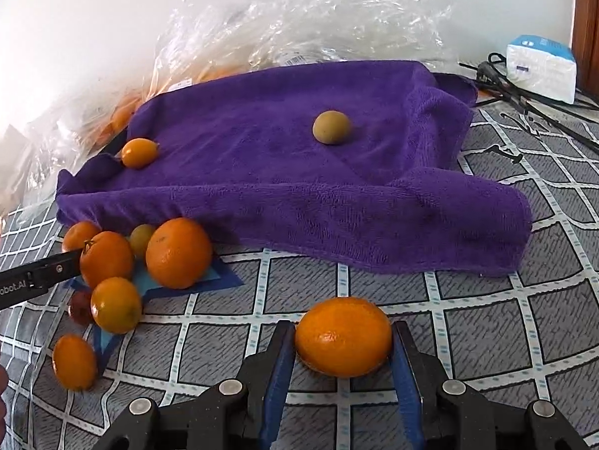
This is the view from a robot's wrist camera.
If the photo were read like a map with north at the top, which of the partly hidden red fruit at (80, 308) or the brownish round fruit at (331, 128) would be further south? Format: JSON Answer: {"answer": "the partly hidden red fruit"}
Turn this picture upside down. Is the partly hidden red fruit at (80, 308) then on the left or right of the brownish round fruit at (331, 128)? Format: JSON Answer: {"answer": "right"}
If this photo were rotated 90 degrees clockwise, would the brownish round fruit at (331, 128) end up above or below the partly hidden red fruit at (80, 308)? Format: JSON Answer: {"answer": "below"}
